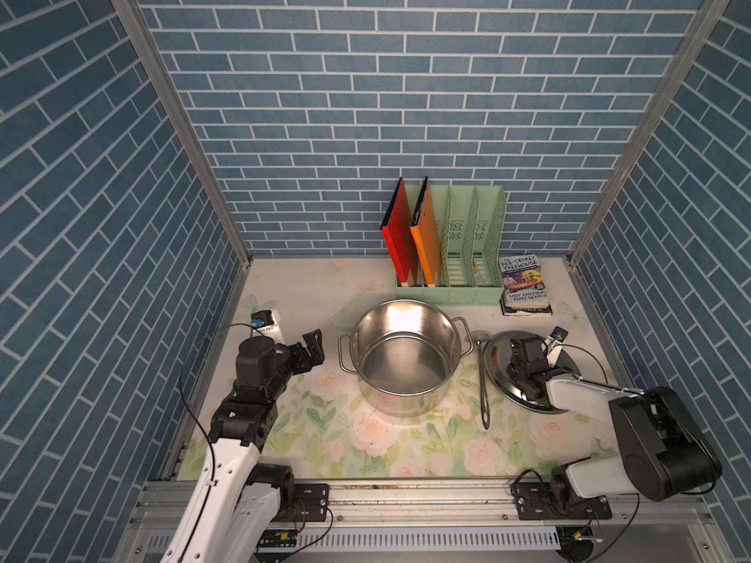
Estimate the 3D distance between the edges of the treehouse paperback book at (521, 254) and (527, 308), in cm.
20.7
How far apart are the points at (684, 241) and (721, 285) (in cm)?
13.4
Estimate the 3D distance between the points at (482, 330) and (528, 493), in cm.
43.3
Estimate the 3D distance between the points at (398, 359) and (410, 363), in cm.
4.1
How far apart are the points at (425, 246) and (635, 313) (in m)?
0.62
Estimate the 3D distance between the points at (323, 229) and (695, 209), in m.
1.00
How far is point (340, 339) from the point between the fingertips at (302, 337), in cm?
8.9
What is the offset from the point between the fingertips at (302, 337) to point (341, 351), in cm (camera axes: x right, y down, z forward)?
8.7, 3.6, 1.9
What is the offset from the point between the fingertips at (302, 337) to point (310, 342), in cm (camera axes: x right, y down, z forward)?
4.0, -0.1, -8.8
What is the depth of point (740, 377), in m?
0.67
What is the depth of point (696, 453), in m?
0.45
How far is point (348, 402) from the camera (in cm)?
89.7
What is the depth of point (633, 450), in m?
0.46
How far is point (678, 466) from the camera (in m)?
0.44
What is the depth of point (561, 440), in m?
0.84
